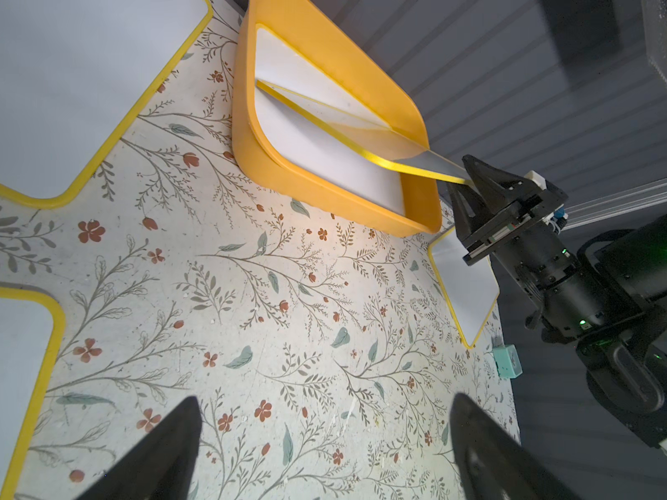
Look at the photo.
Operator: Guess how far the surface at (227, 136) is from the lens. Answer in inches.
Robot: approximately 12.0 in
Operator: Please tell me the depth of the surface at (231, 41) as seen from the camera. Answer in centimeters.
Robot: approximately 34.2 cm
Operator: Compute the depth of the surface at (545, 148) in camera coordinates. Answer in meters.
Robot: approximately 0.580 m
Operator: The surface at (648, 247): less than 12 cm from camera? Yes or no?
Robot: no
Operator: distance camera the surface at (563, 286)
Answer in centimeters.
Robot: approximately 27.1 cm
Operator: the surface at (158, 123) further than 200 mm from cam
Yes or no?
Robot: yes
